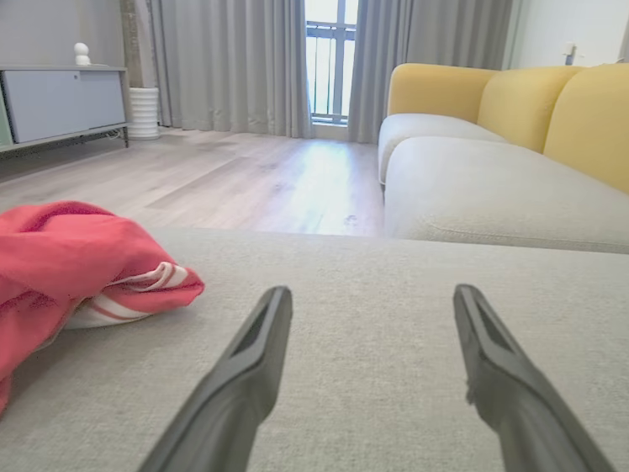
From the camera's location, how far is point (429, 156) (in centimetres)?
117.3

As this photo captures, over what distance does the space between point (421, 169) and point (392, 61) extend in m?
2.860

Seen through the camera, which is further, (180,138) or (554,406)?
(180,138)

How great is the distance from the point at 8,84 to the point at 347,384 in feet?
7.695

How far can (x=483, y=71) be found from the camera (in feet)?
8.678

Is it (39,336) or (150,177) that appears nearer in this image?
(39,336)

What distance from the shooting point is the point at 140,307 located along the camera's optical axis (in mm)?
300

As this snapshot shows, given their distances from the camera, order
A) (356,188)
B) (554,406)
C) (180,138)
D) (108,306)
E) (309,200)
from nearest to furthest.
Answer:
(554,406), (108,306), (309,200), (356,188), (180,138)

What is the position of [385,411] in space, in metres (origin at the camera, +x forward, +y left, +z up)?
(0.226, -0.040, -0.101)

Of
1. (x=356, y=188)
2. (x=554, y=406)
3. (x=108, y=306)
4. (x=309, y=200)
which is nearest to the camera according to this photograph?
(x=554, y=406)

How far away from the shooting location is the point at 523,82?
1881 mm

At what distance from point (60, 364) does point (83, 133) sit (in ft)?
8.579

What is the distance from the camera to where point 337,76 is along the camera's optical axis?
3825mm

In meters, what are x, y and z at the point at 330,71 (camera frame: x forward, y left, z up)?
(3.824, -0.159, 1.486)

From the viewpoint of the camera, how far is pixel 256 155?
2.969 m

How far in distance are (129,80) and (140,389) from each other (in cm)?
345.9

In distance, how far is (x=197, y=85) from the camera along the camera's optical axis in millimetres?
3852

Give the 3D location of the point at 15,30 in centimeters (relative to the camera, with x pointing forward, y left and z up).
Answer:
(248.2, 163.0, 112.3)

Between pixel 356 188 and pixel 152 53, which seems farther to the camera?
pixel 152 53

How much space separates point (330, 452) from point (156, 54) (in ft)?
13.745

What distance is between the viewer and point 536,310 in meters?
0.316

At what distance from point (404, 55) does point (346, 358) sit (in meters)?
3.689

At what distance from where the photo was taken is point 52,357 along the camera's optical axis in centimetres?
28.0
